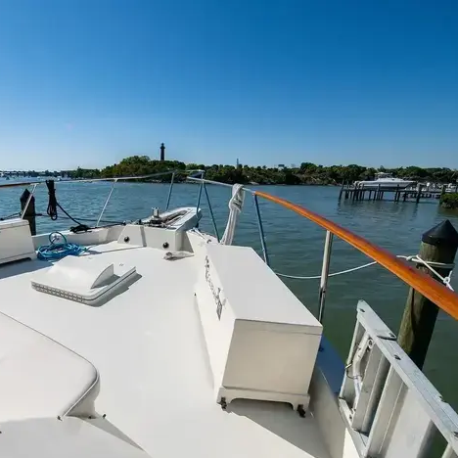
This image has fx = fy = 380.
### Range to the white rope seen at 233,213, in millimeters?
4025 millimeters

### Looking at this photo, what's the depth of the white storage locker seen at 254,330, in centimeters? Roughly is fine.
203 centimeters

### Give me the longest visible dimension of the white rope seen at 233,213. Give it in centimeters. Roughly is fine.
64 centimeters

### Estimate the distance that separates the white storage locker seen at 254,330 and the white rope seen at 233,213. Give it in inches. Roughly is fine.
84 inches

